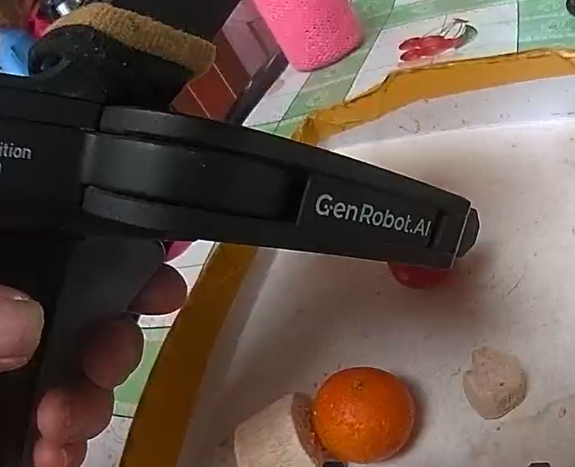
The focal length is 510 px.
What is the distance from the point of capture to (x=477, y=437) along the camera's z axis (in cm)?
15.4

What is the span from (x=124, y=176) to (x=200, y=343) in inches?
6.52

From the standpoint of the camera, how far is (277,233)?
3.57 inches

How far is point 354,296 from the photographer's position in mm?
233

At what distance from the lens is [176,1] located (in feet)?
0.283

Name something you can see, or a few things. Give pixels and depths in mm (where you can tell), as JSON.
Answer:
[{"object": "cork-like cylinder", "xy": [271, 451], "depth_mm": 161}, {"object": "tomato", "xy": [418, 276]}, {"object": "orange", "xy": [363, 415], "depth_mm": 157}, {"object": "beige chunk", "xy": [496, 383], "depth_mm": 150}]

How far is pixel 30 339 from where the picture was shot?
0.087 meters

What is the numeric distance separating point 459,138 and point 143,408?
219 mm

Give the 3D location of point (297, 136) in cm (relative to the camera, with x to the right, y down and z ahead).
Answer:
(0.4, -6.0, 31.1)

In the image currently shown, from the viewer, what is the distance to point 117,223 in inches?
3.21

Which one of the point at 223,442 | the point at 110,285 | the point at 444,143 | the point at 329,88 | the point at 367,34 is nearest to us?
the point at 110,285

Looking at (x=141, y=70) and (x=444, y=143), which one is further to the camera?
(x=444, y=143)

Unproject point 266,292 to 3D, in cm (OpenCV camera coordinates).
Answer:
(-1.1, 3.0, 26.6)

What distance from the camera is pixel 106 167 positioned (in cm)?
7.9

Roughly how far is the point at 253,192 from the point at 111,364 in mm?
62

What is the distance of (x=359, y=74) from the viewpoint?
1.365ft

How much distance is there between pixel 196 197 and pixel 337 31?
407 mm
